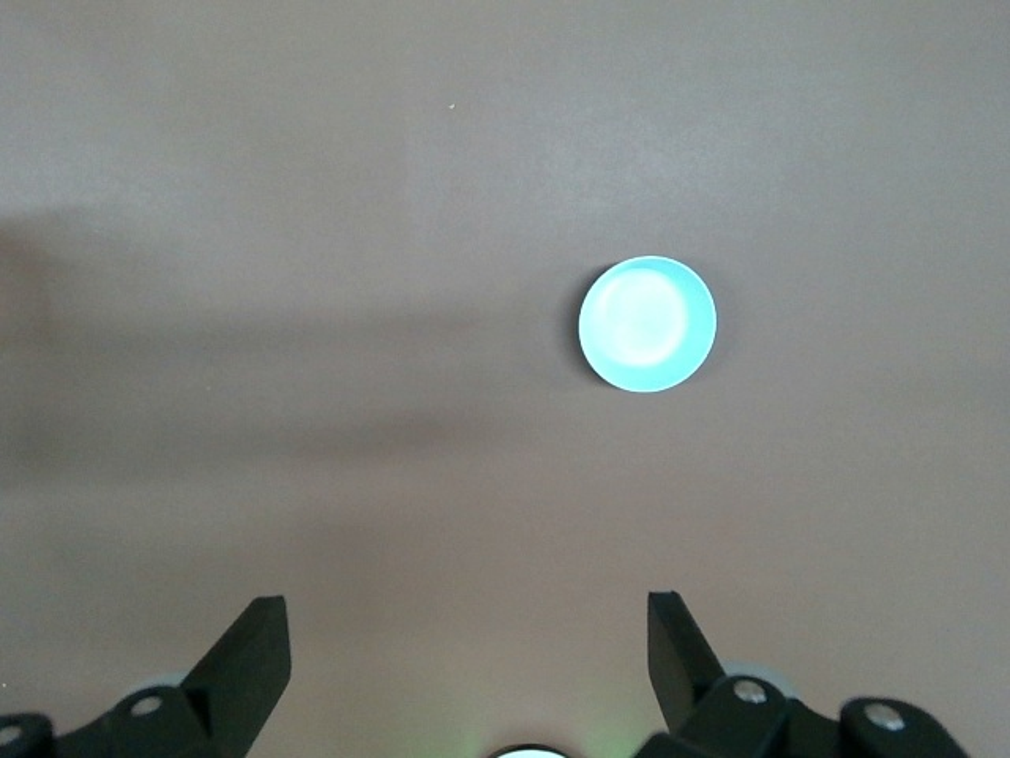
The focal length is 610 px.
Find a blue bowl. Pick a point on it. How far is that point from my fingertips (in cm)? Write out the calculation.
Where the fingertips would meet: pixel (468, 604), depth: about 16.4 cm
Blue bowl: pixel (647, 316), depth: about 57.6 cm
Ahead = object depth - fingertip depth = 57.6 - 16.4 = 41.2 cm
Right of the fingertips: about 14.1 cm
Down from the fingertips: about -12.1 cm
Total distance = sqrt(ahead^2 + right^2 + down^2) = sqrt(41.2^2 + 14.1^2 + (-12.1)^2) = 45.2 cm
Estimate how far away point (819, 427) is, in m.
0.597
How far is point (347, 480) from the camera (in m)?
0.622
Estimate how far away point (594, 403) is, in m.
0.596
